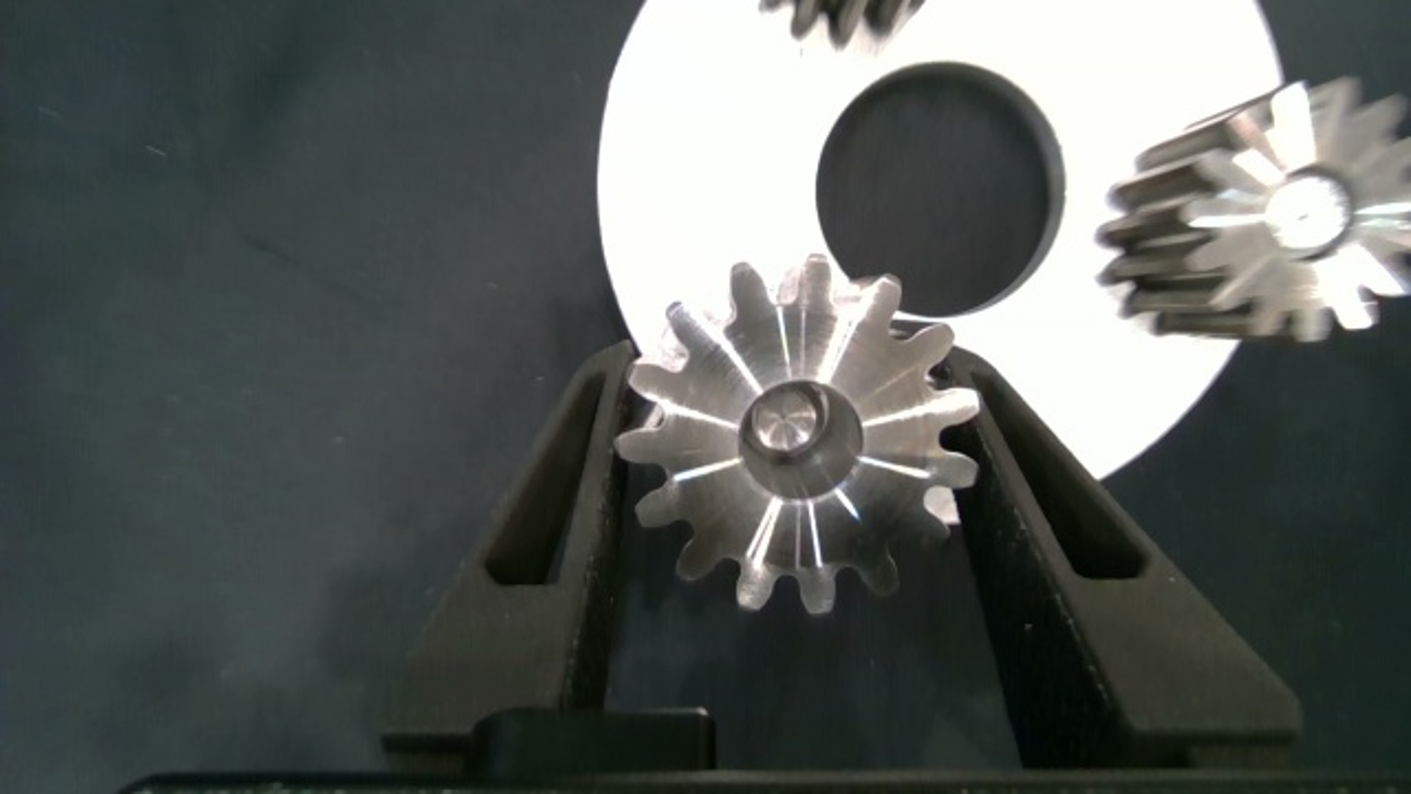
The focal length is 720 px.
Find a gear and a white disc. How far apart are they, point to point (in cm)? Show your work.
Gear: pixel (801, 415), depth ≈ 9.5 cm
White disc: pixel (733, 95), depth ≈ 14.1 cm
Gap in the image plane ≈ 6.2 cm
Depth gap = 14.1 − 9.5 = 4.6 cm
Distance = √(gap in the image plane² + depth gap²) = √(6.2² + 4.6²) = 7.7 cm
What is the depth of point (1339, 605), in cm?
15.9
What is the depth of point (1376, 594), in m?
0.159
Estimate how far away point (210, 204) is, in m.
0.159
